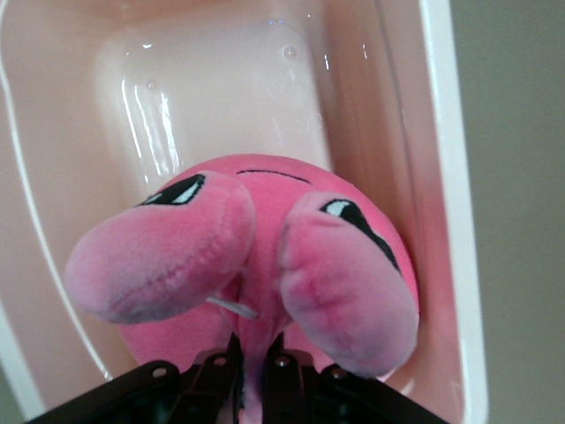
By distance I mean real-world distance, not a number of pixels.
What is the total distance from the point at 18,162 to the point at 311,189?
0.172 meters

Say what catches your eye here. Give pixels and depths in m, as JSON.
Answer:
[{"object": "toy", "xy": [265, 265], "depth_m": 0.119}, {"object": "box", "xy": [441, 177], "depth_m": 0.155}]

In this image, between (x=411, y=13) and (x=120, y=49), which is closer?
(x=411, y=13)

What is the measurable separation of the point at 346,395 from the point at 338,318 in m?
0.024

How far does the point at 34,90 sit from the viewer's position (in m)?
0.205

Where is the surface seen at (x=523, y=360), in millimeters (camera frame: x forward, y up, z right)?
(322, -140, 228)

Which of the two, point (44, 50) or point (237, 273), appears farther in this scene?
point (44, 50)

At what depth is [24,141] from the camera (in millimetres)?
198

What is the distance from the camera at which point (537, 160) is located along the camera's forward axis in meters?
0.282

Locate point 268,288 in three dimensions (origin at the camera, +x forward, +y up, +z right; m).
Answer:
(0.120, -0.026, -0.006)

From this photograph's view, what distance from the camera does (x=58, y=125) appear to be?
0.224 metres

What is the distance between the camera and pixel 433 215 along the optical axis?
6.70 inches

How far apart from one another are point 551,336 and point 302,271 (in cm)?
33.8

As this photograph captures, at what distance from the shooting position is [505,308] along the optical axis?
0.311 metres

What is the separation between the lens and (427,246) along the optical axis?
0.182 m

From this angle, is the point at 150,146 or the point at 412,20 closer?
the point at 412,20

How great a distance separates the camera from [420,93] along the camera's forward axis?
0.160 m

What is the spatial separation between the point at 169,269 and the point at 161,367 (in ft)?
0.136
